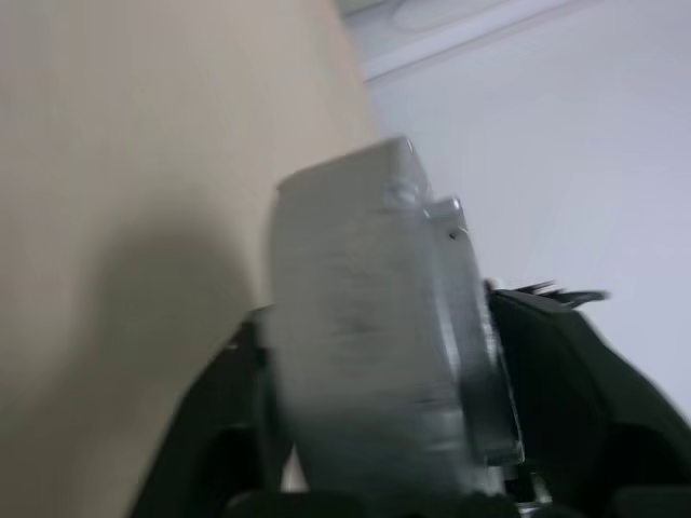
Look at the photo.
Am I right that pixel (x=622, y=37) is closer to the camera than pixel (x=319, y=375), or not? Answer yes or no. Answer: no
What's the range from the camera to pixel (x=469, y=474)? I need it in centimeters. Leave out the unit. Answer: 6.7
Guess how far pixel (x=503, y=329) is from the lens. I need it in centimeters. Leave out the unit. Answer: 8.4
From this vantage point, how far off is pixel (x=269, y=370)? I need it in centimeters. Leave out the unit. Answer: 7.4
